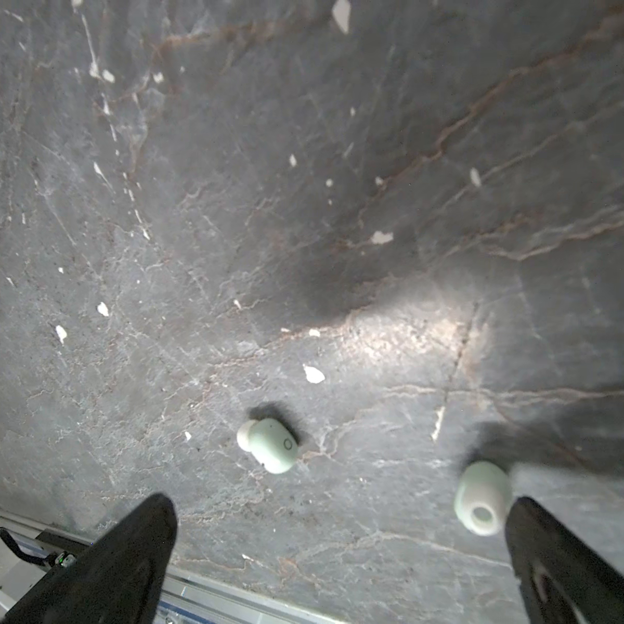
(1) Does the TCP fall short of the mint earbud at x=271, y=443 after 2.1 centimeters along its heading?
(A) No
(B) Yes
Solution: B
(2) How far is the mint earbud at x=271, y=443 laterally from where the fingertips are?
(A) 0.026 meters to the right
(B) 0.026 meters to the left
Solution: B
